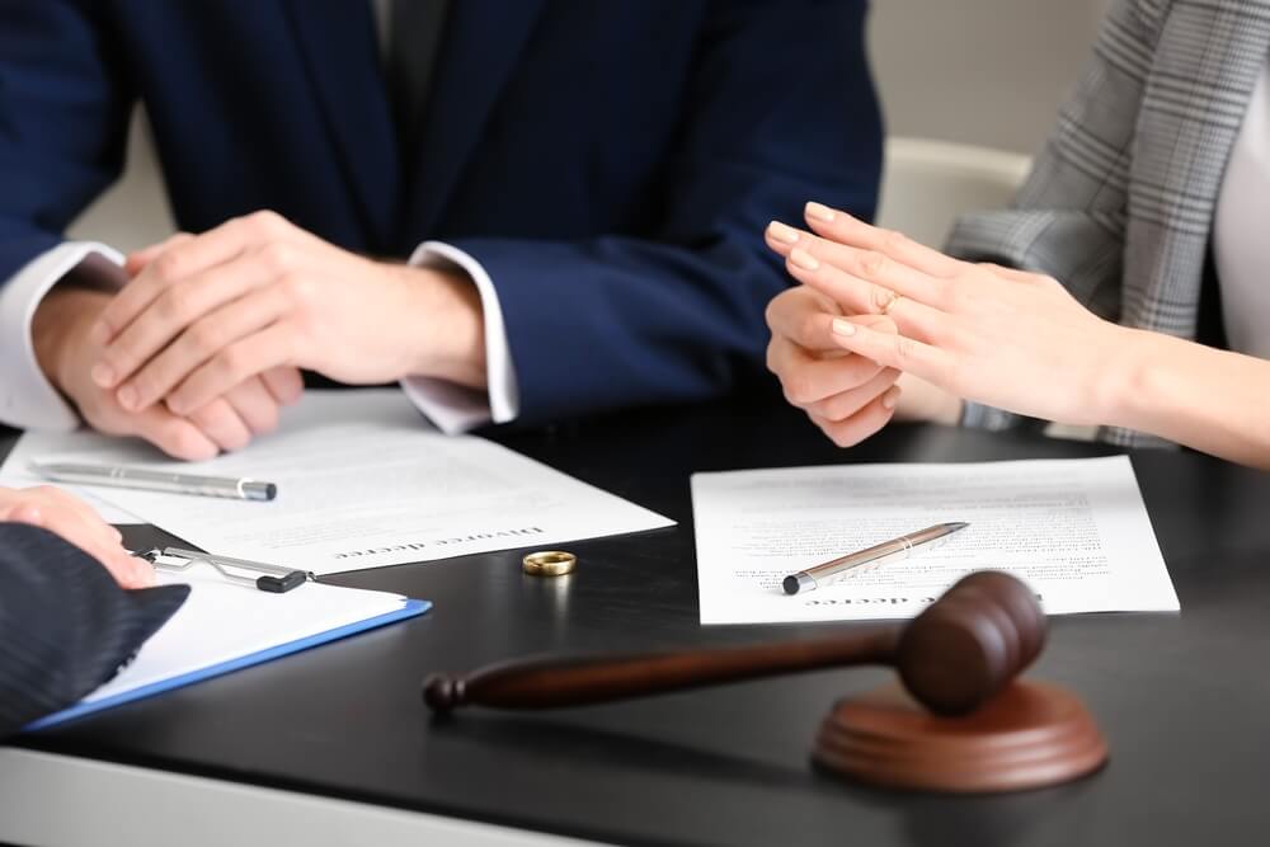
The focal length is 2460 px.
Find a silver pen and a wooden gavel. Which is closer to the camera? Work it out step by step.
Silver pen: pixel (155, 480), depth: about 121.9 cm
Wooden gavel: pixel (916, 648), depth: about 81.8 cm
Compare the depths: 81.8 < 121.9
Closer to the camera: wooden gavel
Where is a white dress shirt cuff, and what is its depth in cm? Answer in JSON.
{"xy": [498, 356], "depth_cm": 134.8}
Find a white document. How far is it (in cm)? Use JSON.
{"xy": [890, 502], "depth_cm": 114.3}
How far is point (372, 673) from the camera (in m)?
0.926
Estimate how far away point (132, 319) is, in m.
1.305
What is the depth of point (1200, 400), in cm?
113.0
